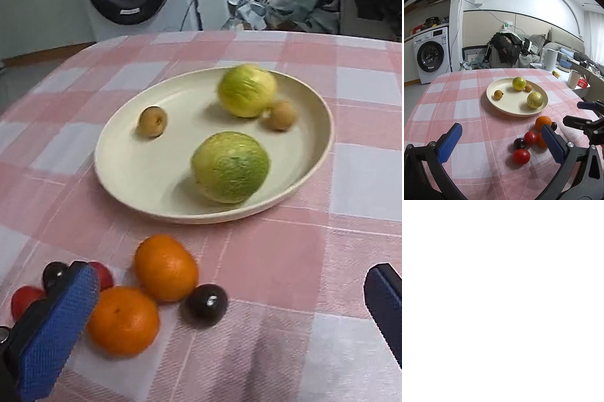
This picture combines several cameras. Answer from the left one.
The oranges at pixel column 163, row 266 is approximately 3.8 cm in width.
The estimated depth of the oranges at pixel column 163, row 266 from the camera is 16.1 cm.
The estimated depth of the plate at pixel column 132, row 176 from the camera is 25.8 cm.
